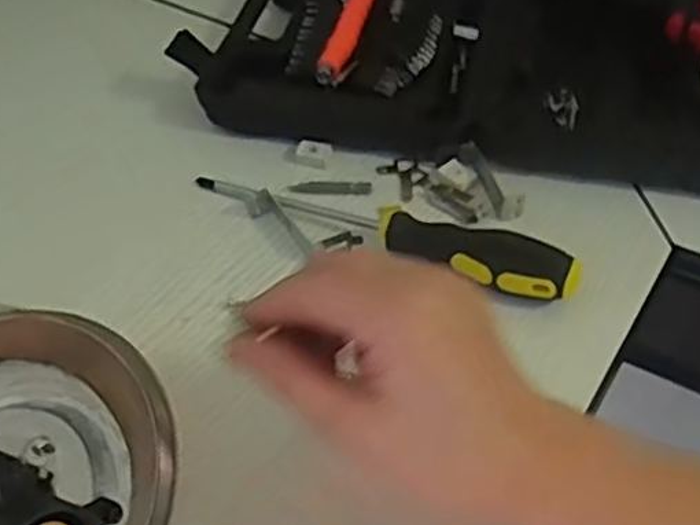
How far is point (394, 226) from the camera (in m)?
0.43
